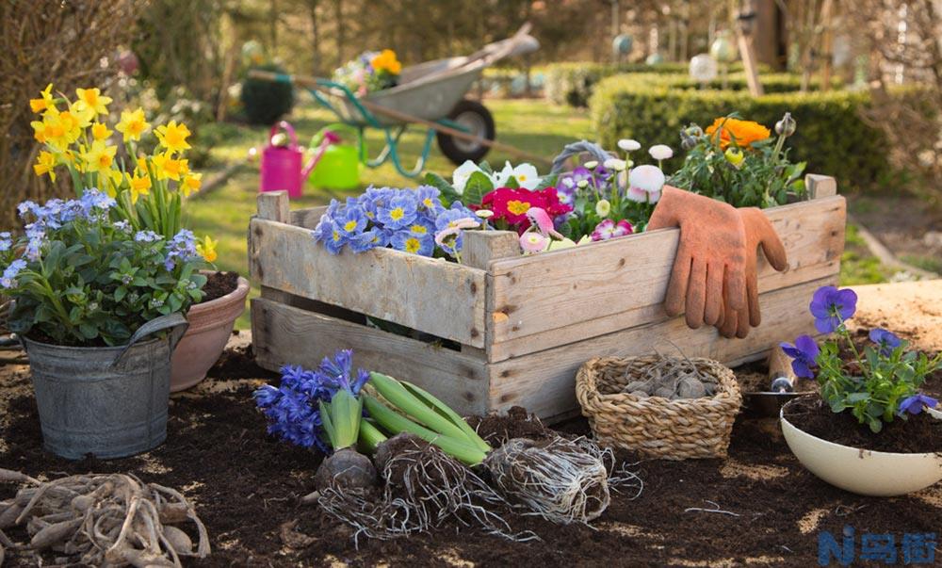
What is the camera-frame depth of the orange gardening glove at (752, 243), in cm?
321.3
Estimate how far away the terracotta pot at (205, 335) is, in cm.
314.6
